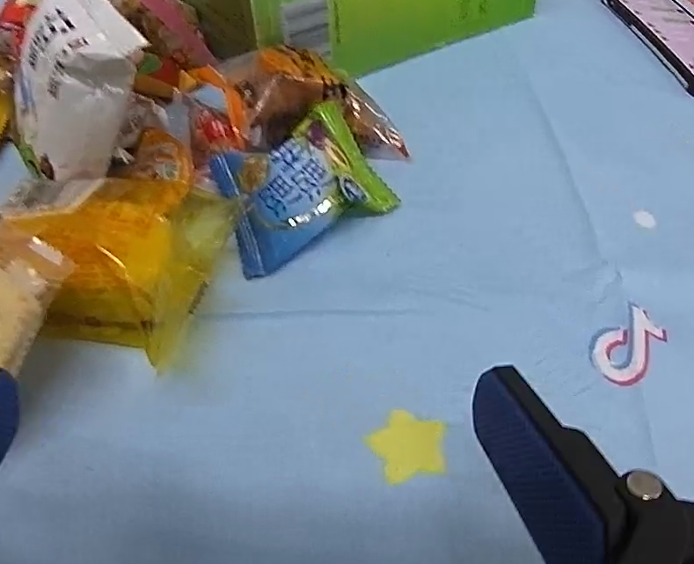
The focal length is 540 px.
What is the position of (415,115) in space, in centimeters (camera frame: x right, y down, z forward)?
(3.5, -7.9, 25.2)

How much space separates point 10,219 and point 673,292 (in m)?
0.24

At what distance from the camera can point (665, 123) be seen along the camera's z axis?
0.25 meters

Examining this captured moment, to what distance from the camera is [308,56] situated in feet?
0.73

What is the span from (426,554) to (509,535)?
0.079 feet

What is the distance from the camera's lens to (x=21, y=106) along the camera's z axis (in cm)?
19.1

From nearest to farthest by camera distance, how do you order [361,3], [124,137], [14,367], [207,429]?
[14,367], [207,429], [124,137], [361,3]

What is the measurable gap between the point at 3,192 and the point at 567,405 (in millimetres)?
262

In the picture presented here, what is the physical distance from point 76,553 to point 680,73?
37.8 cm

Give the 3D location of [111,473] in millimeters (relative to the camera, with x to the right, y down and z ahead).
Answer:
(-68, 60, 146)

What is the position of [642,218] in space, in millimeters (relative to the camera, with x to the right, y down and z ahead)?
(128, -22, 206)

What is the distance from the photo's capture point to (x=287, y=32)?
230 mm

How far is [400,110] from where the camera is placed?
0.837 ft

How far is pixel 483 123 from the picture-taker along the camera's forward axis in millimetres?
247

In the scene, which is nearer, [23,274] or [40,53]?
[23,274]

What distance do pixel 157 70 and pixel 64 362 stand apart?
0.16m

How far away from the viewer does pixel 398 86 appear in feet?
0.88

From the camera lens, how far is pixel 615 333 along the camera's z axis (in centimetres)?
17.4

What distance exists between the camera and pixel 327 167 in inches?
7.55

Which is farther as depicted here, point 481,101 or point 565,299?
point 481,101

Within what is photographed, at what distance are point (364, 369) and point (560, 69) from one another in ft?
0.72

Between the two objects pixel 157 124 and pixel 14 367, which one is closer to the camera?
pixel 14 367

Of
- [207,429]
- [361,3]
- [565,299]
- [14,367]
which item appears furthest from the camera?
[361,3]
